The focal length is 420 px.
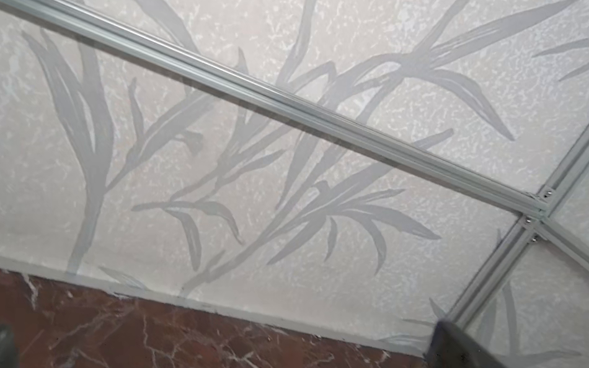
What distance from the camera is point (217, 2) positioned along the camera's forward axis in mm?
549

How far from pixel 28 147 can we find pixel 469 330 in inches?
37.69

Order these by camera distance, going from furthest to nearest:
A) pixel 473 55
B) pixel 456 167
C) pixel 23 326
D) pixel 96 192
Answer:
pixel 456 167
pixel 473 55
pixel 96 192
pixel 23 326

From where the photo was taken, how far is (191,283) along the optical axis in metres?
0.79

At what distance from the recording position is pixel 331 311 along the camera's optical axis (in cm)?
94.0

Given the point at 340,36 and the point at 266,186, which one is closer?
the point at 340,36

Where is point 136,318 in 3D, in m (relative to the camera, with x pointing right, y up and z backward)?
(-0.255, -0.197, -0.676)

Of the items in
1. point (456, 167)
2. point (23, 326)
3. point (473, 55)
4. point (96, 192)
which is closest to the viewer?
point (23, 326)

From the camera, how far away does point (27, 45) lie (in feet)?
1.60

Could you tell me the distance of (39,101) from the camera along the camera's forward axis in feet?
1.75

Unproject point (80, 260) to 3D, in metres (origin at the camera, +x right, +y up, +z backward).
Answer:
(-0.361, -0.121, -0.683)

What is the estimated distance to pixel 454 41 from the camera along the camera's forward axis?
0.71m

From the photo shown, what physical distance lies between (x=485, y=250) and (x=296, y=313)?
1.388ft

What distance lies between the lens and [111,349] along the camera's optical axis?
0.61 meters

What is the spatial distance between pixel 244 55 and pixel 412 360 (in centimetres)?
72.1

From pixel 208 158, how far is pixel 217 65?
6.48 inches

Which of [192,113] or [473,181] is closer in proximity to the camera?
[192,113]

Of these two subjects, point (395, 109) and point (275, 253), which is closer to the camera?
point (395, 109)

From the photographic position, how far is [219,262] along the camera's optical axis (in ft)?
2.58

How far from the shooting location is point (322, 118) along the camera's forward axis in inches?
26.24

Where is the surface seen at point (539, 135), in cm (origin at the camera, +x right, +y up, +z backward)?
(44.9, 9.5, -87.1)

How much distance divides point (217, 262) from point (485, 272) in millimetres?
582

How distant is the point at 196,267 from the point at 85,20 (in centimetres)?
45.4
